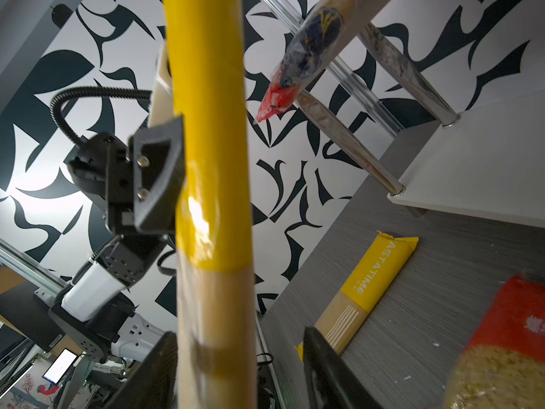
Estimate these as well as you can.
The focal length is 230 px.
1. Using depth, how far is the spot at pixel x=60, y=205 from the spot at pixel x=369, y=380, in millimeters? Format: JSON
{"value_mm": 845}
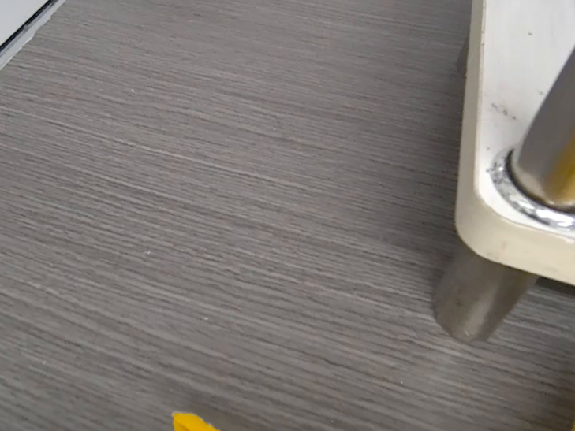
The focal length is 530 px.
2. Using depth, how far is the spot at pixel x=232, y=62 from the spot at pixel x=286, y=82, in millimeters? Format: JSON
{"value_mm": 34}
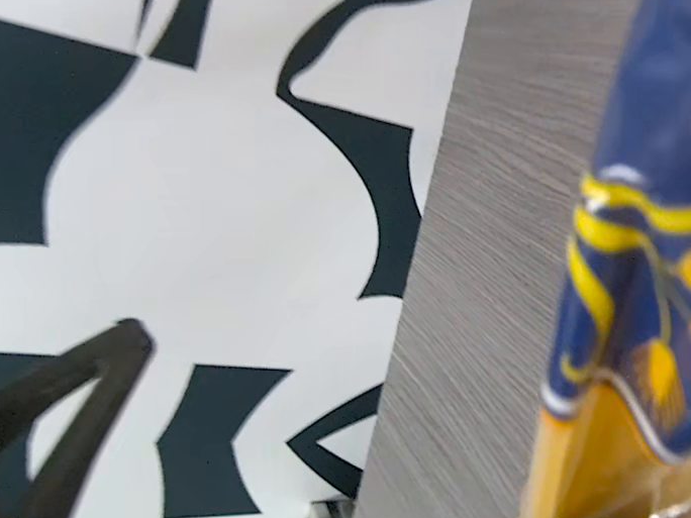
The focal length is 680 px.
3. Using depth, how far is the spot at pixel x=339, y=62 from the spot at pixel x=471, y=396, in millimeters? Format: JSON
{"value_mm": 223}
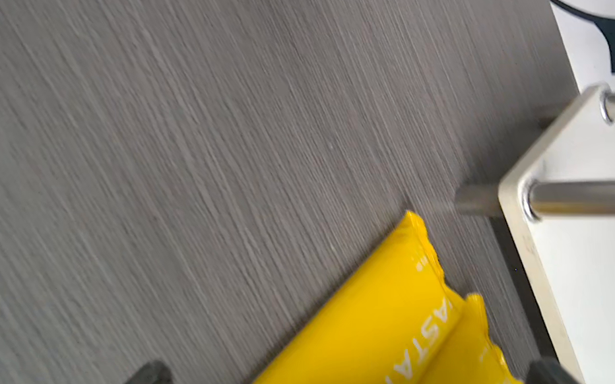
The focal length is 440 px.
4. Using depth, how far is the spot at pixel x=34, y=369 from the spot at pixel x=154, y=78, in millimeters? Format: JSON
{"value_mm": 133}
